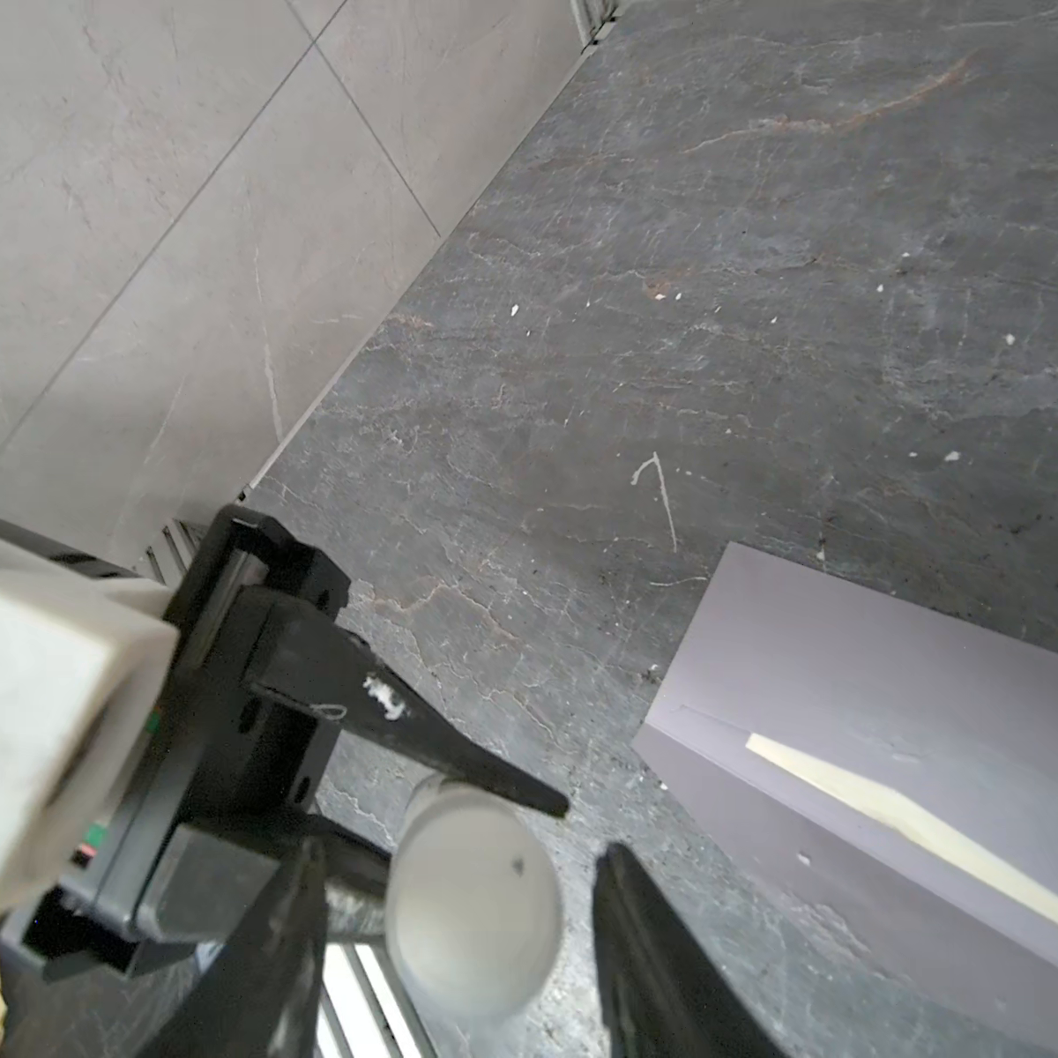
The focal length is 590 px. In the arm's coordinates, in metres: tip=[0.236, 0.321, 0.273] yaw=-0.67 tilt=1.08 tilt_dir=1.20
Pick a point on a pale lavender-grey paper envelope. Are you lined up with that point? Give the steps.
Pale lavender-grey paper envelope: at (980, 732)
Going straight down, the gripper lands at: (454, 867)
Error right in the image ~ 0.125 m
Error up in the image ~ 0.055 m
Image right, in the arm's axes = (cos(yaw), sin(yaw)) = (cos(-0.67), sin(-0.67)) = (0.784, -0.621)
Image up, in the arm's axes = (-sin(yaw), cos(yaw)) = (0.621, 0.784)
Move = error right * image right + error up * image up = 0.125 * (0.784, -0.621) + 0.055 * (0.621, 0.784) = (0.132, -0.035) m
New position = tip + move = (0.236, 0.321) + (0.132, -0.035) = (0.368, 0.286) m
Length of the move = sqrt(0.132**2 + (-0.035)**2) = 0.137 m
Lined up (within 0.02 m)? 0.137 >= 0.02, so no
